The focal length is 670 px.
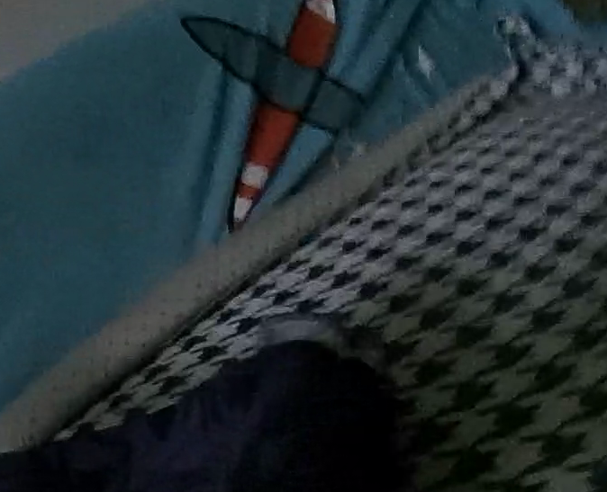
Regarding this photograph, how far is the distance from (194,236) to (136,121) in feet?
0.252

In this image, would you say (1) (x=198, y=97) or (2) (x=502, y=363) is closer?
(2) (x=502, y=363)

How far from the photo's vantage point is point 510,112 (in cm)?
47.0

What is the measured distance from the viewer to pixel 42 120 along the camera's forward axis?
36.0 centimetres

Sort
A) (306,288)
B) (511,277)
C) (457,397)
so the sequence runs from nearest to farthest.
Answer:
1. (457,397)
2. (511,277)
3. (306,288)

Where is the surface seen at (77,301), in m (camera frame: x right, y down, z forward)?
(-0.124, 0.028, 0.355)

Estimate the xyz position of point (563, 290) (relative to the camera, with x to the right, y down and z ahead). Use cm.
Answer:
(11.1, 1.5, 27.4)

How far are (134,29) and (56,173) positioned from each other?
0.105 m

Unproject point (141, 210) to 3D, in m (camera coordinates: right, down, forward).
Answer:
(-0.092, -0.022, 0.379)

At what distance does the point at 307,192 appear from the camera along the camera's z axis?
1.380 feet

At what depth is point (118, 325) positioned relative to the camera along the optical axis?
1.178 ft

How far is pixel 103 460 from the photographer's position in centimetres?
22.8

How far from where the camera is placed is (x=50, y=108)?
363 mm

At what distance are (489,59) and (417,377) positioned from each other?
1.111 feet

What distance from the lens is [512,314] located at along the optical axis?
27.2 centimetres

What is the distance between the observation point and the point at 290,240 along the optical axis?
1.286ft

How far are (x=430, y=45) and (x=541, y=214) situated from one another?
8.12 inches

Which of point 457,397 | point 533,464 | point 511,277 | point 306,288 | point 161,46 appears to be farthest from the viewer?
point 161,46

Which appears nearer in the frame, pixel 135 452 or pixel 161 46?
pixel 135 452

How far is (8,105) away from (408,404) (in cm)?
27.3

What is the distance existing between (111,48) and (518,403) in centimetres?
30.4

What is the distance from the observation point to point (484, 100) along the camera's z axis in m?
0.483

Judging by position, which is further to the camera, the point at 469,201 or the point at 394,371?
the point at 469,201
